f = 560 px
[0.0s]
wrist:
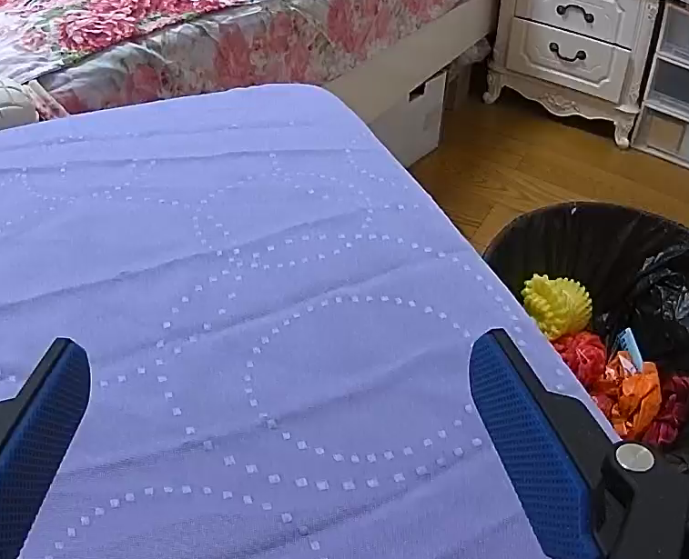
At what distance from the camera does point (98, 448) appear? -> 0.203 m
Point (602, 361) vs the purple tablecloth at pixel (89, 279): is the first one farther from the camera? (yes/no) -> yes
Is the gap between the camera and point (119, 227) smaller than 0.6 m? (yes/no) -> yes
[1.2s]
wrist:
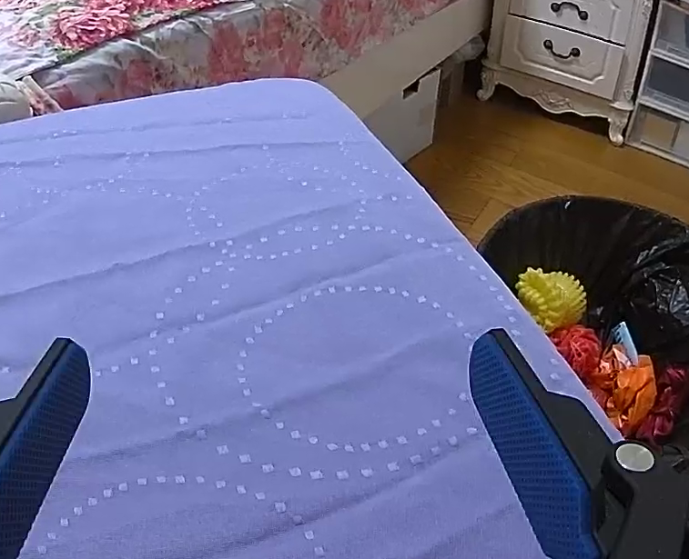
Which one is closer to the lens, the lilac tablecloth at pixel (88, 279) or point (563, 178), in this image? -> the lilac tablecloth at pixel (88, 279)
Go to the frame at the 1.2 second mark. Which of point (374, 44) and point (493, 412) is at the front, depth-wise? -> point (493, 412)
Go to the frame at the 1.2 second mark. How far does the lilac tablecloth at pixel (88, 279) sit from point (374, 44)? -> 0.979 m
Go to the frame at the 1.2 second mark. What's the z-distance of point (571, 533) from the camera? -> 0.074 m
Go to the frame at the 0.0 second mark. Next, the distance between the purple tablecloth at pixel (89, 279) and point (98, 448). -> 0.104 m
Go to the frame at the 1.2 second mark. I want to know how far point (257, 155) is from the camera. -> 0.354 m
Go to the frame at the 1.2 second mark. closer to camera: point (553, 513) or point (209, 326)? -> point (553, 513)
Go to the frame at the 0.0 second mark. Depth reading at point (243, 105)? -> 0.420 m
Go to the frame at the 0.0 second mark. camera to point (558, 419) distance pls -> 0.092 m
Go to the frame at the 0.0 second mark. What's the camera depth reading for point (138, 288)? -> 0.269 m
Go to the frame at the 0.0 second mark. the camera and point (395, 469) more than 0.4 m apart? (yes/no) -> no
